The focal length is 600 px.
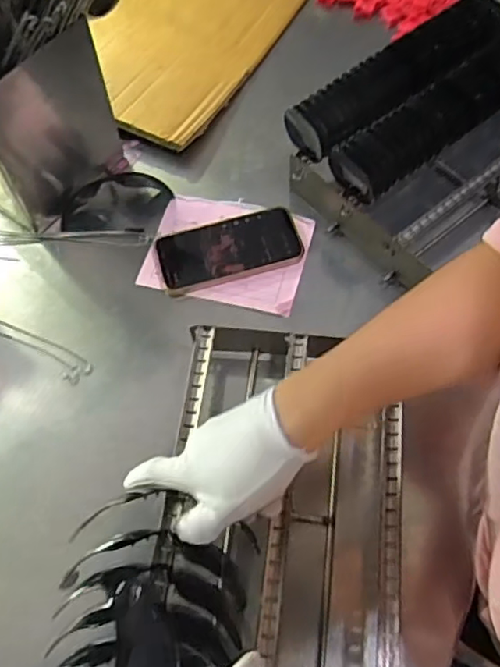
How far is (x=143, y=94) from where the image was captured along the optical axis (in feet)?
2.489

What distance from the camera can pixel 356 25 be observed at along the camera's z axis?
2.796ft

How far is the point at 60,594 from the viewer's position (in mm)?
532

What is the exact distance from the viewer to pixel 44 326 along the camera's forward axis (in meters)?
0.637

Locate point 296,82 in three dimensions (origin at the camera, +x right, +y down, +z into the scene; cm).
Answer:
(6.6, -36.1, 84.1)

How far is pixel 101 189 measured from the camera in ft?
2.299

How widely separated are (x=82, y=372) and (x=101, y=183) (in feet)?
0.755

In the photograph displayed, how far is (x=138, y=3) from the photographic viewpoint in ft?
2.785

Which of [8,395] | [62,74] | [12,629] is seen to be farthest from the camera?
[62,74]

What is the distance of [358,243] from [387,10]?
16.56 inches

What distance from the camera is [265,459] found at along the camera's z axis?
41.0 cm

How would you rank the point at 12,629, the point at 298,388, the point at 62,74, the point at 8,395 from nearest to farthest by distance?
the point at 298,388 → the point at 12,629 → the point at 8,395 → the point at 62,74

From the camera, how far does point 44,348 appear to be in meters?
0.626

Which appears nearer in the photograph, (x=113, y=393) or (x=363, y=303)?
(x=113, y=393)

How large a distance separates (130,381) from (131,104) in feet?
1.197

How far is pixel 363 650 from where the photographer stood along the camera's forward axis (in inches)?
19.48

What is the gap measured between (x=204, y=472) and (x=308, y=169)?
36.7 cm

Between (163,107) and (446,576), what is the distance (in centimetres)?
62.9

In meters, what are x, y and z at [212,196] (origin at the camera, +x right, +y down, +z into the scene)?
(-0.045, -0.164, 0.711)

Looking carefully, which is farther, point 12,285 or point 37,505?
point 12,285

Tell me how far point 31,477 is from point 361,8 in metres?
0.761

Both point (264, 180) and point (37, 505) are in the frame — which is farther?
point (264, 180)

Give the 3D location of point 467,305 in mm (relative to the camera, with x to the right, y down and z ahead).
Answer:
(152, -20, 421)
